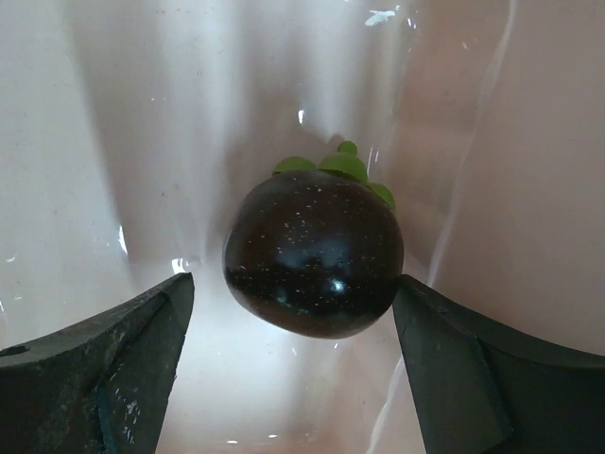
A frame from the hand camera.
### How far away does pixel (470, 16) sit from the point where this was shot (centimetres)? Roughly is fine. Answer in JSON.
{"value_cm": 13}

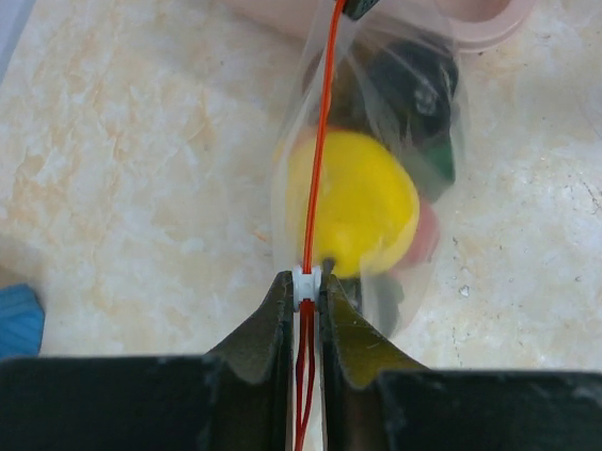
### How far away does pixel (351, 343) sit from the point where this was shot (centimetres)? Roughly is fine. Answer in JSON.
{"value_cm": 9}

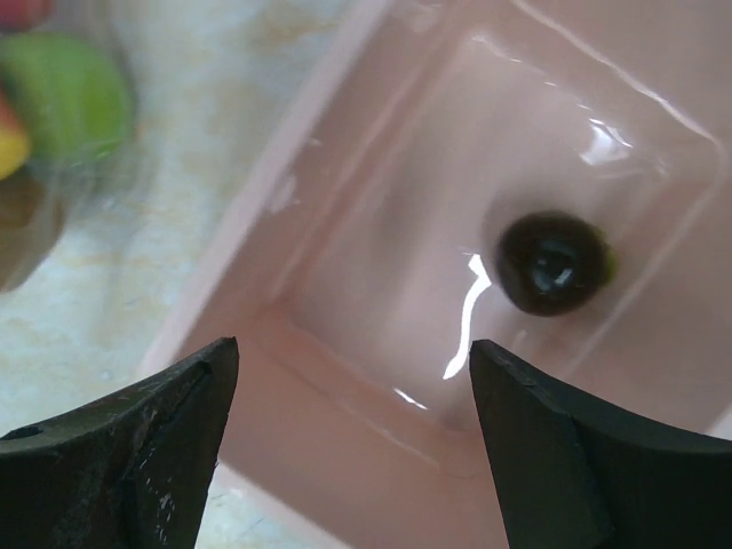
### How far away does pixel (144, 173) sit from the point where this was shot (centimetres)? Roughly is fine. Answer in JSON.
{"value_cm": 32}

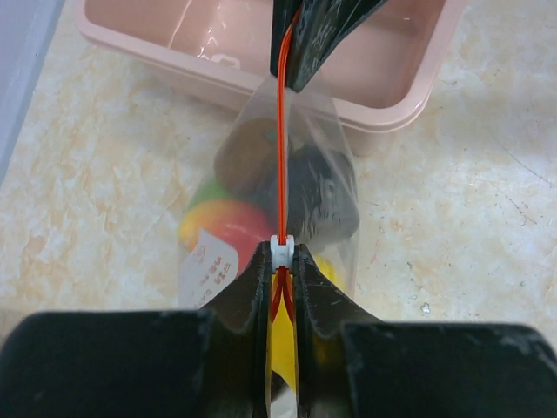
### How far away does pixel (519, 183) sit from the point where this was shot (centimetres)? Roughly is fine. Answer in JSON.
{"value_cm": 33}

